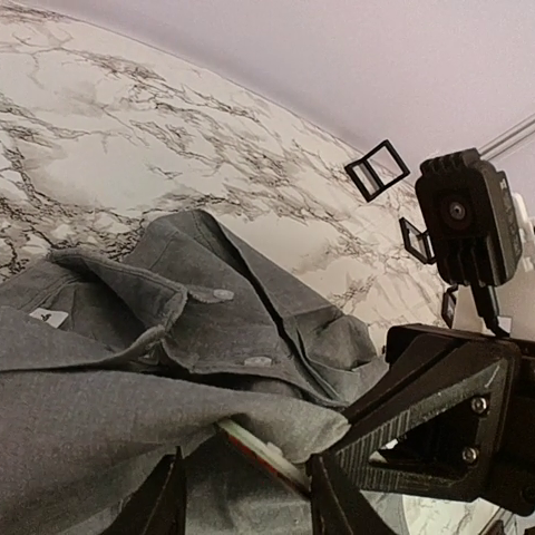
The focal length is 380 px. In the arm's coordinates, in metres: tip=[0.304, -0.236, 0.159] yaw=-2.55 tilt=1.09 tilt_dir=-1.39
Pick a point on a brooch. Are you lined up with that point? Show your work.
Brooch: at (265, 457)
Spot straight below the gripper: (96, 461)
Gap right in the picture ≈ 0.009 m
Gap up in the picture ≈ 0.004 m
Picture right, in the arm's axes = (cos(yaw), sin(yaw)) = (cos(-2.55), sin(-2.55)) = (-0.830, -0.558)
Picture up, in the arm's axes = (-sin(yaw), cos(yaw)) = (0.558, -0.830)
Move = gap right × picture right + gap up × picture up = 0.009 × (-0.830, -0.558) + 0.004 × (0.558, -0.830) = (-0.005, -0.008) m
Target = tip + move = (0.304, -0.236) + (-0.005, -0.008) = (0.299, -0.244) m
Length of the move = √((-0.005)² + (-0.008)²) = 0.009 m
Lined up (within 0.02 m)? 0.009 < 0.02, so yes
